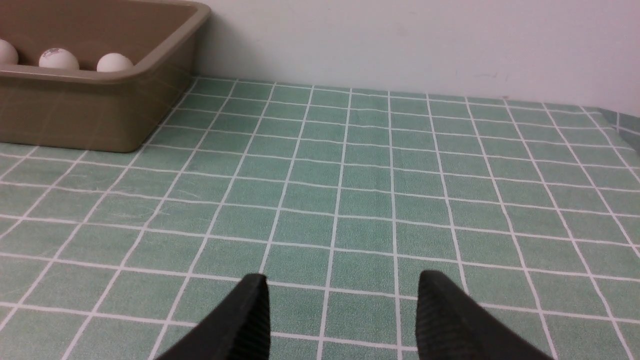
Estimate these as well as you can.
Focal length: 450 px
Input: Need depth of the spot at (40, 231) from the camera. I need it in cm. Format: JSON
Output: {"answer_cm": 34.4}
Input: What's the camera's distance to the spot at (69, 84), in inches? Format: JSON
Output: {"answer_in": 14.6}
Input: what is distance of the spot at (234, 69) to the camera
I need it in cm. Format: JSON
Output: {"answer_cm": 59.0}
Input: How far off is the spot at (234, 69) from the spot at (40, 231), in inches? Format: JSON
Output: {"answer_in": 12.7}
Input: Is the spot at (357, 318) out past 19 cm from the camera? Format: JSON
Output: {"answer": true}
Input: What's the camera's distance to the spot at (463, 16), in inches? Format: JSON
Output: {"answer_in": 20.9}
